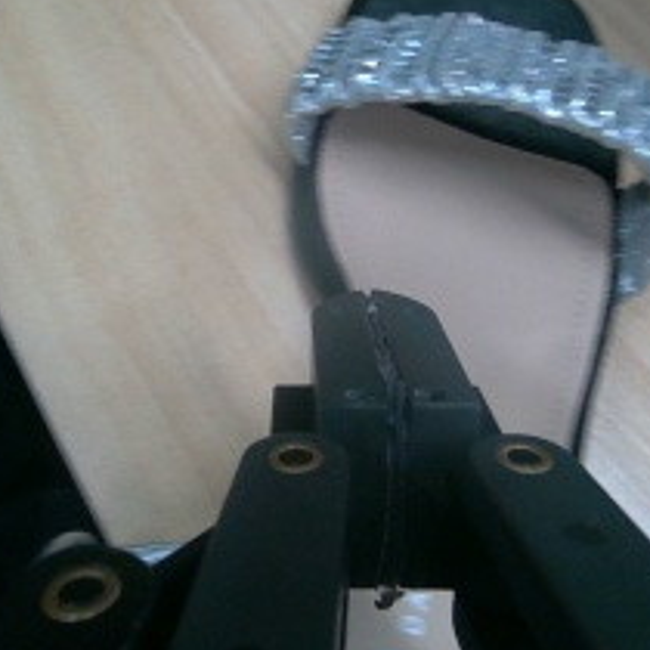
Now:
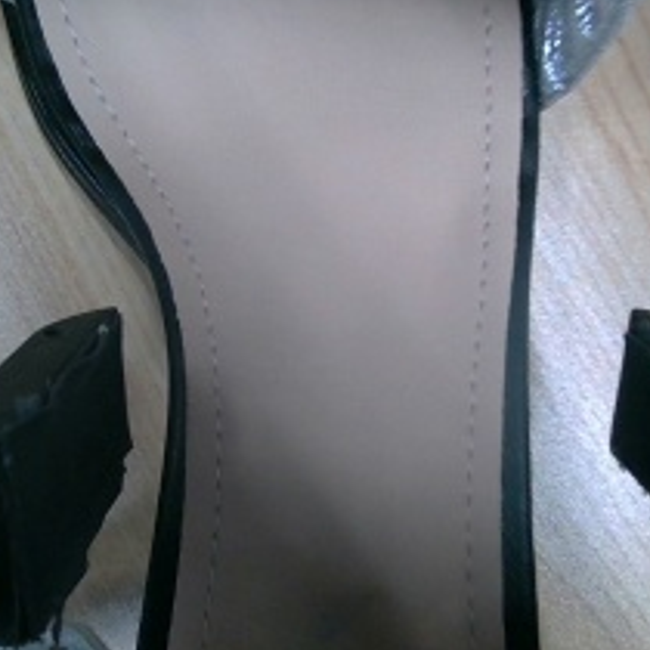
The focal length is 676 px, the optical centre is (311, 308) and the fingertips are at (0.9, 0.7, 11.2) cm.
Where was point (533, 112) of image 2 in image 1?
[610, 303]
